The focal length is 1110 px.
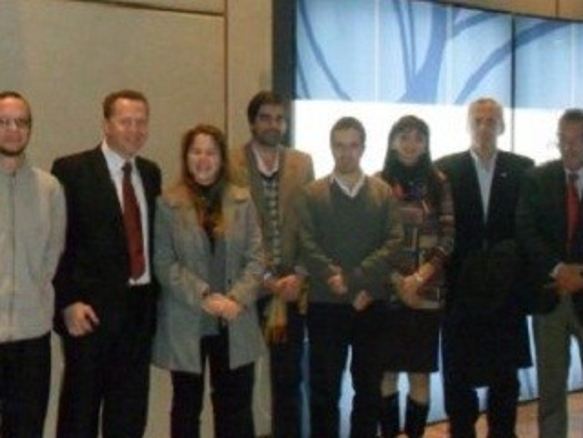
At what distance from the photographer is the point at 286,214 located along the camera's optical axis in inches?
186

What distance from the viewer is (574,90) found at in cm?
721

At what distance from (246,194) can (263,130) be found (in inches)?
15.8

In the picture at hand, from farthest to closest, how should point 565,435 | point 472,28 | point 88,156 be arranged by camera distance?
point 472,28 > point 565,435 > point 88,156

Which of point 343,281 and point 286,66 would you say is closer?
point 343,281

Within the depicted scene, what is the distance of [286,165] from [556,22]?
2.99 metres

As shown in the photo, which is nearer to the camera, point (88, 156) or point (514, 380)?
point (88, 156)

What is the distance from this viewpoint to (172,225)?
4.25 metres

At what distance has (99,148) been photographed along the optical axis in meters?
4.22

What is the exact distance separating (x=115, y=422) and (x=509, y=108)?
11.8ft

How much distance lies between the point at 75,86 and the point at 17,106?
110cm

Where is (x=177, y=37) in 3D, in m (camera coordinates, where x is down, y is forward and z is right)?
(-0.87, 5.31, -0.54)

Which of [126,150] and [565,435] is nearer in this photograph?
[126,150]

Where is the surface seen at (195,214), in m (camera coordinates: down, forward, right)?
(-0.02, 4.28, -0.37)

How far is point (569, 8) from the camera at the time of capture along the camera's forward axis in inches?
279

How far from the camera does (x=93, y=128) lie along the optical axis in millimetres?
5062

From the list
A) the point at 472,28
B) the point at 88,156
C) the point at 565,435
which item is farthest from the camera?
the point at 472,28

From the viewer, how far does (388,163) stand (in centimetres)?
489

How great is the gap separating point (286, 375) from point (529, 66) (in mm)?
3059

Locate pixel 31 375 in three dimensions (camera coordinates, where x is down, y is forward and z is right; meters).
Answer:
(0.56, 3.99, -0.93)

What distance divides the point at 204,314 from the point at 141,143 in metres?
0.70

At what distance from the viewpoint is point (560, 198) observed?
480 cm

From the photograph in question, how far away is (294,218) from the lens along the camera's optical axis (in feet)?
15.3
